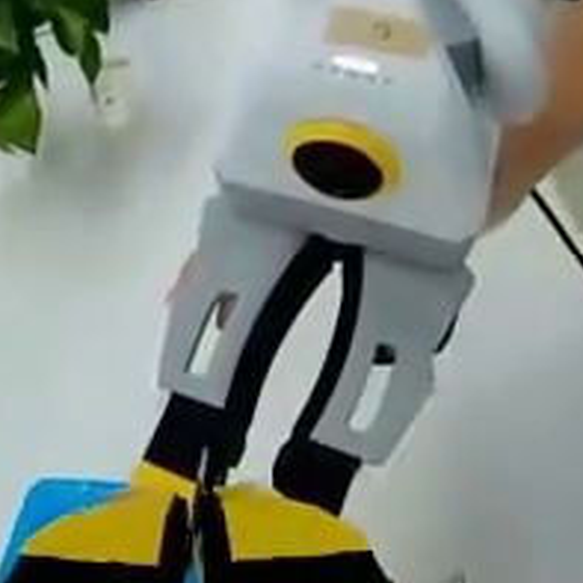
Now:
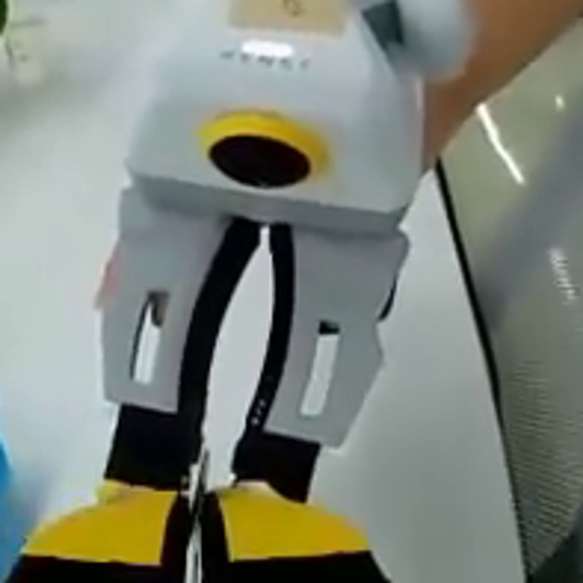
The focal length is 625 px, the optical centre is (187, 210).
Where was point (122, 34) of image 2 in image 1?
[193, 67]
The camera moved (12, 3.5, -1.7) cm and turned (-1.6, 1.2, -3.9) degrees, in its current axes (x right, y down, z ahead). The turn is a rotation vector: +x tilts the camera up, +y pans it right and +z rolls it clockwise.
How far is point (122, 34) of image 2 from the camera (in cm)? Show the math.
Match in image 1: (193, 67)
Lens distortion: too large to triangulate
Depth by eye ≈ 107.0 cm
